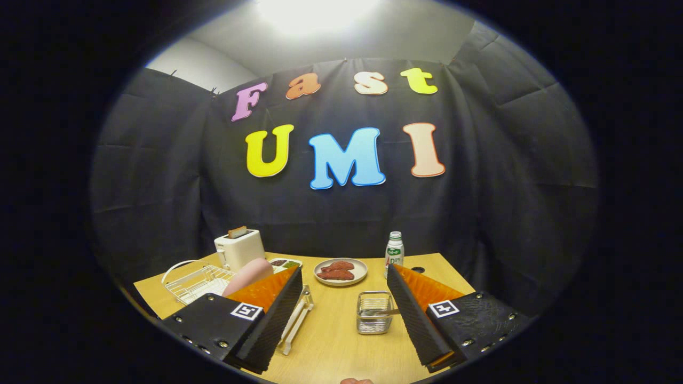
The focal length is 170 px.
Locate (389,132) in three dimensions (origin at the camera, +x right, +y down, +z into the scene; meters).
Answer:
(0.193, -0.352, 0.732)

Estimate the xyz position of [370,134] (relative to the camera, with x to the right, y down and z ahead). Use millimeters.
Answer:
(107, -341, 747)

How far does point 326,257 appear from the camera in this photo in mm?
765

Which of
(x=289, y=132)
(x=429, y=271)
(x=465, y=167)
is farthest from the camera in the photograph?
(x=289, y=132)

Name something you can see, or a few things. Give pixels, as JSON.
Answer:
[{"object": "dish rack", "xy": [195, 282]}, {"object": "pink plate", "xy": [248, 274]}]

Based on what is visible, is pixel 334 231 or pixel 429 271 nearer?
pixel 429 271

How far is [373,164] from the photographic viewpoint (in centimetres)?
75.7

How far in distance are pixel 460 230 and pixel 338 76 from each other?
3.665 feet

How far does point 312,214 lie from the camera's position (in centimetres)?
81.1

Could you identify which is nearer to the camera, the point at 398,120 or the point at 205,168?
the point at 398,120

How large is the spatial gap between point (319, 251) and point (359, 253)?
194 millimetres

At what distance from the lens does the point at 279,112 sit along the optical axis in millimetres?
791

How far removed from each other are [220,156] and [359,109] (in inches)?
34.35

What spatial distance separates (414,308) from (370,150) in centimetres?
75.3

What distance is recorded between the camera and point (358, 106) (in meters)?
0.739

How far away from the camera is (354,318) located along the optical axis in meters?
0.328

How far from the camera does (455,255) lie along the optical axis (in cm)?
71.2

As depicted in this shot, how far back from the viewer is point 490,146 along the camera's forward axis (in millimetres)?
557
